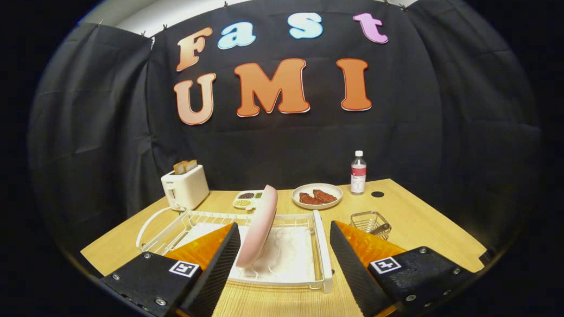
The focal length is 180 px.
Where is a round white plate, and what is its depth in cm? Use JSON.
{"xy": [307, 189], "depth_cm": 75.4}
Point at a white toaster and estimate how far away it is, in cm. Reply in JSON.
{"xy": [187, 191], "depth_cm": 59.0}
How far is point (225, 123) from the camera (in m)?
0.859
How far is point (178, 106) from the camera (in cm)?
86.7
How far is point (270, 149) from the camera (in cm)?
86.1
